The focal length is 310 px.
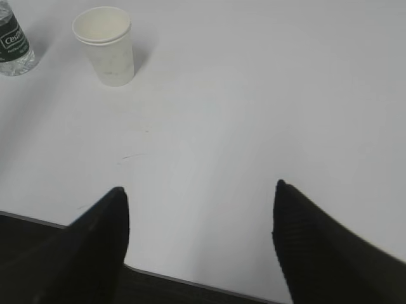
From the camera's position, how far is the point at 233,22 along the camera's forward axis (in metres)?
0.565

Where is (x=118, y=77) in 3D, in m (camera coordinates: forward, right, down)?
(0.446, -0.123, -0.090)

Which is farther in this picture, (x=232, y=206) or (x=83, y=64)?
(x=83, y=64)

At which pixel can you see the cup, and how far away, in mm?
(106,46), 390 mm

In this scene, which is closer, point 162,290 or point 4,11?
point 162,290

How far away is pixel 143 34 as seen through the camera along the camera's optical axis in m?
0.542

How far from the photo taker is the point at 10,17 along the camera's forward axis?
1.379 feet

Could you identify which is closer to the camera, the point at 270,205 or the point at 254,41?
the point at 270,205

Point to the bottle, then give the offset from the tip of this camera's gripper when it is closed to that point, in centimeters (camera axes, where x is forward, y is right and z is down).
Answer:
(12, 48), offset (32.4, -27.0, -15.7)

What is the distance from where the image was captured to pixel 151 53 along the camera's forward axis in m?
0.512

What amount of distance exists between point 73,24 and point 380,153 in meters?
0.425

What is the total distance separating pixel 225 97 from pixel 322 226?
1.247 feet

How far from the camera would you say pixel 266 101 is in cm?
45.3

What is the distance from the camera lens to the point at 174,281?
318mm

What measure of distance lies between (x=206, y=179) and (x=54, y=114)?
233 millimetres

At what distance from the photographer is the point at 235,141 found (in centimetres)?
41.1

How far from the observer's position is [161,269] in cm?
31.6

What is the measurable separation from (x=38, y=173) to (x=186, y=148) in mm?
182

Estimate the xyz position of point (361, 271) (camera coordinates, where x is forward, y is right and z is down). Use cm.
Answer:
(6.7, 3.3, 2.8)
